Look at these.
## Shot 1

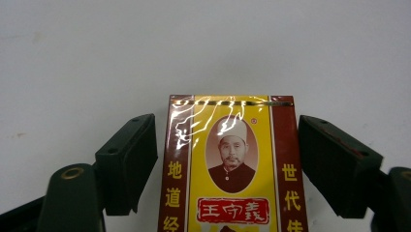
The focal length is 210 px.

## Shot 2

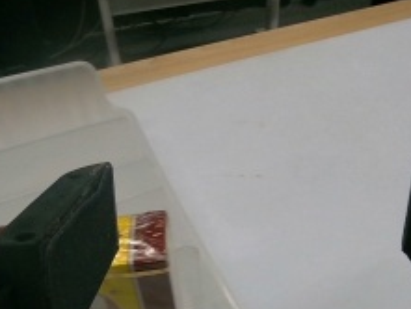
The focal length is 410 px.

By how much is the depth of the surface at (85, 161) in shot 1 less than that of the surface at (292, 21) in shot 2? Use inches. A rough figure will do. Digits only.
73

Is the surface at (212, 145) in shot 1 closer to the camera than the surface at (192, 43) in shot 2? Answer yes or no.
yes

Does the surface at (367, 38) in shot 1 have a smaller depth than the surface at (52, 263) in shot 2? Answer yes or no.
no

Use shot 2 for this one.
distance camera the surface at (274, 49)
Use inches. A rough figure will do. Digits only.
21

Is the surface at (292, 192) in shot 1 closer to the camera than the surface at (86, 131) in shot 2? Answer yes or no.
yes

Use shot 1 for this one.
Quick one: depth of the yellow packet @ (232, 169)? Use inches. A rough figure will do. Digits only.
3

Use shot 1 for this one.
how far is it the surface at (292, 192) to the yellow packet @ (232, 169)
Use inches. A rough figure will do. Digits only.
1

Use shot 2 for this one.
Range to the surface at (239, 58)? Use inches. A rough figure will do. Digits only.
20

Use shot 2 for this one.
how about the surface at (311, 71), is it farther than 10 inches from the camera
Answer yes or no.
yes

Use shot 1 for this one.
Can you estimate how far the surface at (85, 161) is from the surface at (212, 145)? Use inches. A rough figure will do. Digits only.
3

